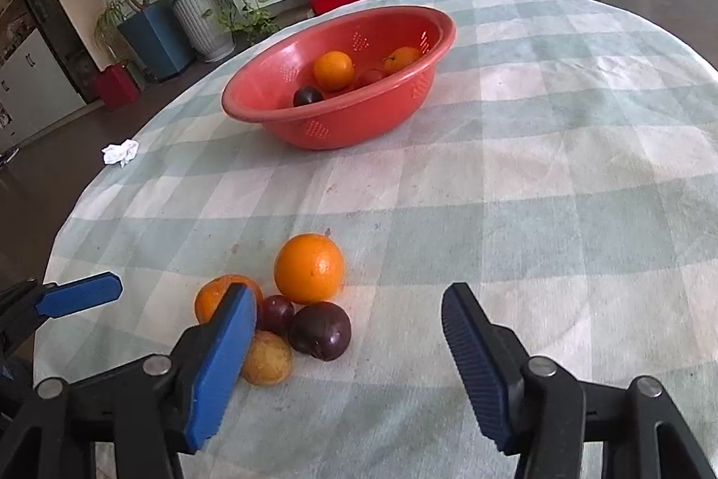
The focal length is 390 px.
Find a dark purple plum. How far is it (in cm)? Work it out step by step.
Pixel: (321, 327)
Edges: (292, 319), (350, 340)
Span in pixels = sqrt((350 - 292)^2 + (340 - 319)^2) = 62 px
Real span: about 2.9 cm
Distance = focal length * real span / span in pixels = 390 * 2.9 / 62 = 18.2 cm
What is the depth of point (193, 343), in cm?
8.5
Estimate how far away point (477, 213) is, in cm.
20.8
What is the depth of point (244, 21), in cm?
214.1
